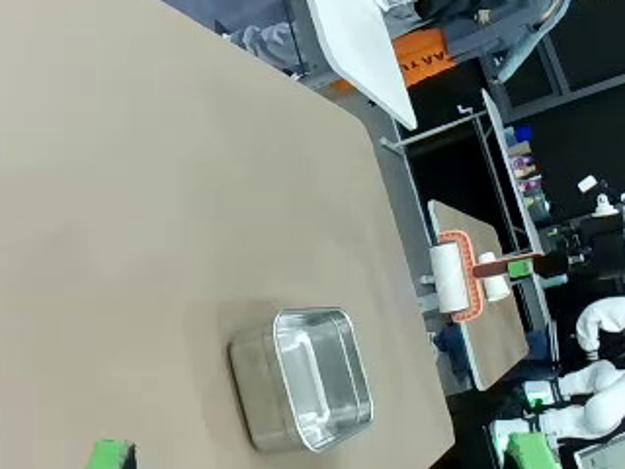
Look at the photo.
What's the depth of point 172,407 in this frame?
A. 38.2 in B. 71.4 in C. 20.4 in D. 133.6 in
C.
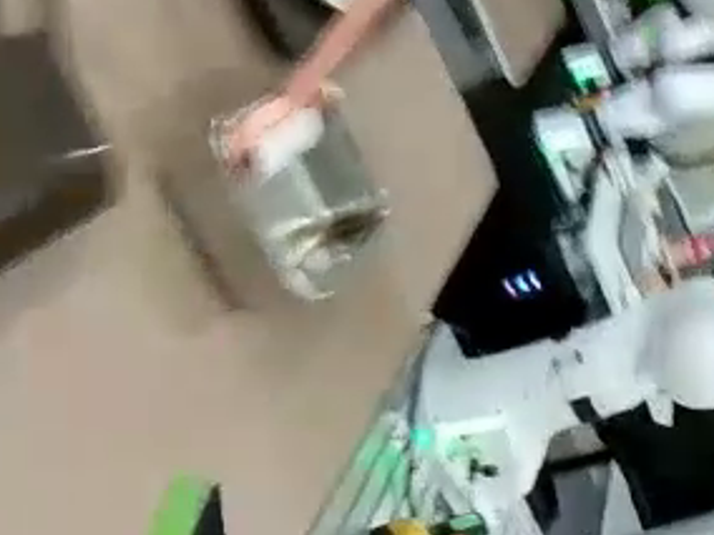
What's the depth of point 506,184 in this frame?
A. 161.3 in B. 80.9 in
B.
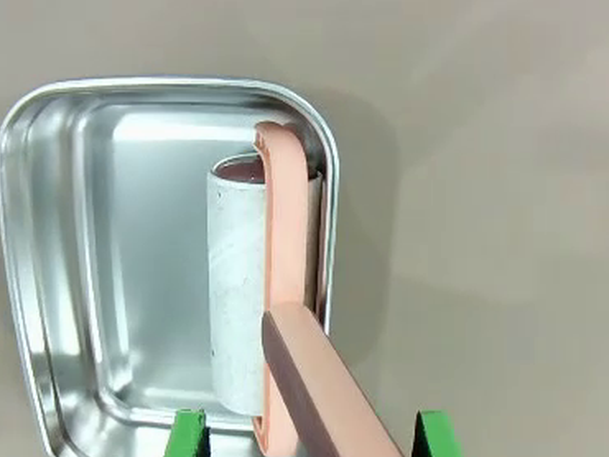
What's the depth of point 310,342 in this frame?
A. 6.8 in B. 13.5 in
A.
